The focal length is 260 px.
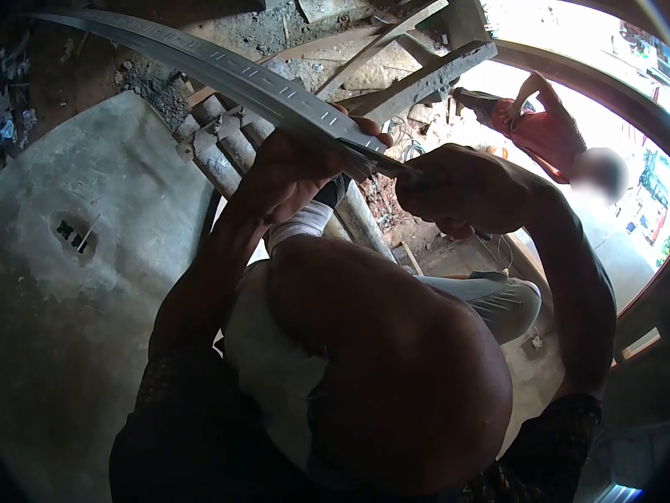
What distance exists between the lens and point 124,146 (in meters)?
0.90

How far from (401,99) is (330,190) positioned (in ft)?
0.85

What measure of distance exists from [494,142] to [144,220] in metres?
3.06

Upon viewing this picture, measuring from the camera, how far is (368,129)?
0.22 metres

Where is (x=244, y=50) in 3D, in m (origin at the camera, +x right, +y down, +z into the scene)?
(-0.578, -1.279, 1.192)

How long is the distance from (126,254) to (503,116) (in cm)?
197.4

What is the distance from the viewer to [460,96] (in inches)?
53.54

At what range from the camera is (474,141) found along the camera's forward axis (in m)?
2.16

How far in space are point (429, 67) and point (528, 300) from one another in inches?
20.81

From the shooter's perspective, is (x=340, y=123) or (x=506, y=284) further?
(x=506, y=284)

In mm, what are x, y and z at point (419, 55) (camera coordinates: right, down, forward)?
(243, -554, 543)

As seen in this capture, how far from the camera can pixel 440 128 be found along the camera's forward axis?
1.98 m

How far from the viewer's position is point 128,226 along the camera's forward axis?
32.75 inches

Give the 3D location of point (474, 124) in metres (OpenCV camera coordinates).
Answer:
(1.362, -1.223, 2.001)

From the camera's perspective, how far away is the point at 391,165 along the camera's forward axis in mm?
211

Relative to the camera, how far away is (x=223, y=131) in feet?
1.12

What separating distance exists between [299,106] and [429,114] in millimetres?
2088

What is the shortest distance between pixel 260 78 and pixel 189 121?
206 mm

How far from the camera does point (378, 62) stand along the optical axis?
4.741 ft
